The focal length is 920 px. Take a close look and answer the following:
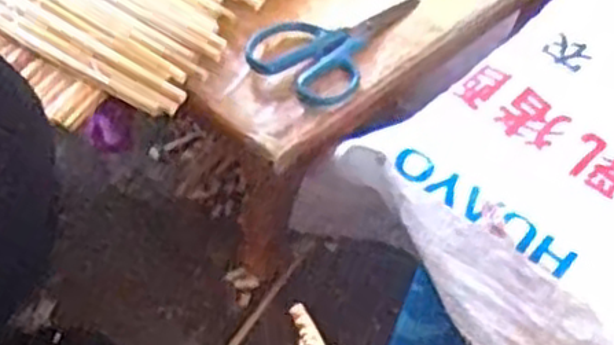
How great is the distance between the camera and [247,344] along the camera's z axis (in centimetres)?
86.4

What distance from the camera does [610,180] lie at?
64.1 cm

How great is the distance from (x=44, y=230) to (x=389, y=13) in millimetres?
399

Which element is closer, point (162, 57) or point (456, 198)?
point (456, 198)

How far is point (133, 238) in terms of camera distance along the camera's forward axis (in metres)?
0.955

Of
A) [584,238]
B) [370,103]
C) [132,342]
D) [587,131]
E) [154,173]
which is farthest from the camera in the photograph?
[154,173]

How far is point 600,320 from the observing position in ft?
1.870

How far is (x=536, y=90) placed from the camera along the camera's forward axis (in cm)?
69.0

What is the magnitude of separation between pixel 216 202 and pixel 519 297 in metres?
0.441

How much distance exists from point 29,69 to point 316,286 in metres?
0.342

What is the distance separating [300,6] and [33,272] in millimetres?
371

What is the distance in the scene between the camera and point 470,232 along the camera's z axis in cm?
61.0

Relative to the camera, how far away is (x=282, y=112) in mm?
727

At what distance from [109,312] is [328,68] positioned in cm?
33.2

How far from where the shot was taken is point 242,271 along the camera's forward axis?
0.900 metres

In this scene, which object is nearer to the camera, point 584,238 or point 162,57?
point 584,238

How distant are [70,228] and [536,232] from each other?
0.520 metres

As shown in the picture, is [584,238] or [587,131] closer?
[584,238]

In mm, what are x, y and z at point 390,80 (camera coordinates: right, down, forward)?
(70, -76, 772)

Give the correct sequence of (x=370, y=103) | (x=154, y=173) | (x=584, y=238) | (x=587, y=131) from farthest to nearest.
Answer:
(x=154, y=173) > (x=370, y=103) > (x=587, y=131) > (x=584, y=238)

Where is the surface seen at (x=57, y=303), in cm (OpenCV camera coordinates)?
(-24.0, 12.5, 88.6)

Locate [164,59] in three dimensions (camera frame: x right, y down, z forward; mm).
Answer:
(-110, -87, 722)

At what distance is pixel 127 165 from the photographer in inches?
38.76
